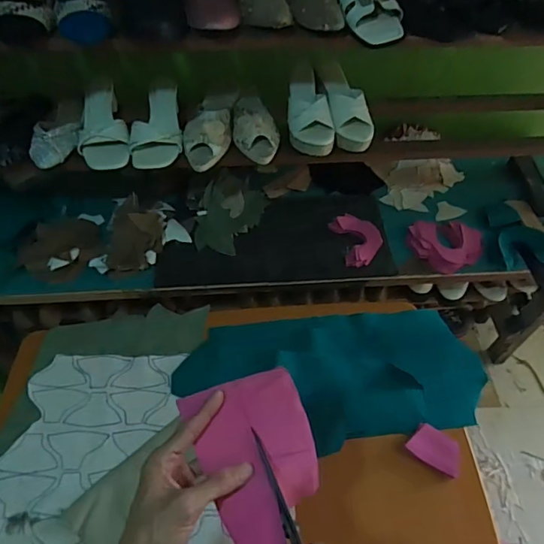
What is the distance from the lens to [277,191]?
48.47 inches

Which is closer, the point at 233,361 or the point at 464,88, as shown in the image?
the point at 233,361

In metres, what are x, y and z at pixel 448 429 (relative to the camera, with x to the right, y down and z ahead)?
(0.281, 0.251, 0.756)

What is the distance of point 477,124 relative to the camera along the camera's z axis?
125.2 centimetres

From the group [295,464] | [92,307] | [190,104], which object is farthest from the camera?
[92,307]

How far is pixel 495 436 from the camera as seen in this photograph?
57.71 inches

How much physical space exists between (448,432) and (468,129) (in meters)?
0.852

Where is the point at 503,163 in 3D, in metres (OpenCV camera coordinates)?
(0.623, -0.292, 1.274)

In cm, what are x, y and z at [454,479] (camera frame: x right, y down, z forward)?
(27.0, 30.7, 70.0)

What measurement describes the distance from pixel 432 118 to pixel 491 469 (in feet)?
3.388

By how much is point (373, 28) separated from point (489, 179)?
0.682 metres

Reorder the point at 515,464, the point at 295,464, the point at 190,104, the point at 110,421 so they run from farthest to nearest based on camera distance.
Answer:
the point at 515,464
the point at 190,104
the point at 110,421
the point at 295,464

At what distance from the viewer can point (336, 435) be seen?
28.98 inches

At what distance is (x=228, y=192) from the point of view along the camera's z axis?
1128 mm

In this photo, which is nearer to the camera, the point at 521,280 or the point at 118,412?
the point at 118,412

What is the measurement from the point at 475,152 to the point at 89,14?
3.294 feet

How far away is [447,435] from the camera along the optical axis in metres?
0.748

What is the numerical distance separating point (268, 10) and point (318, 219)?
0.492m

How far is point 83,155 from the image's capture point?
0.882 metres

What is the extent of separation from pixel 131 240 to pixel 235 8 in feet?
1.767

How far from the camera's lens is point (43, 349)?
0.823 metres

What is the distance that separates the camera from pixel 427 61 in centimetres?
119.7

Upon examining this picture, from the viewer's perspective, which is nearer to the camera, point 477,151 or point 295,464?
point 295,464
